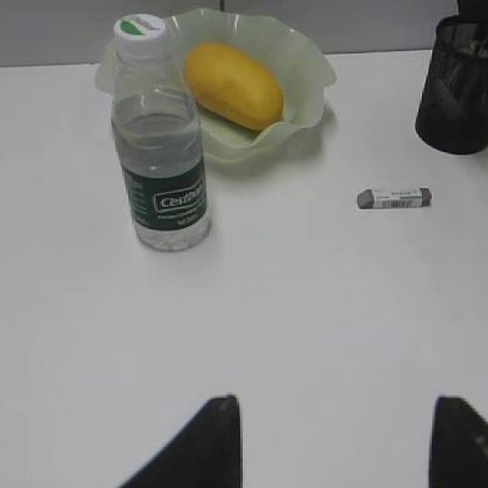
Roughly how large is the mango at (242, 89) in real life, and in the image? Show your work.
True size ≈ 10.7 cm
Endpoints: (184, 60), (281, 109)
Size in the image = √((281 - 184)² + (109 - 60)²) = 109 px
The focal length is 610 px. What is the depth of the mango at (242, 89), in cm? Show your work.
Depth = focal length × true size / size in the image = 610 × 10.7 / 109 = 59.9 cm
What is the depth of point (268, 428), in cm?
39.2
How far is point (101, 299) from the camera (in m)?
0.446
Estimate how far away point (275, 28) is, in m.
0.618
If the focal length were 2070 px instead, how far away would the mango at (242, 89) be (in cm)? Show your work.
Depth = focal length × true size / size in the image = 2070 × 10.7 / 109 = 203.2 cm
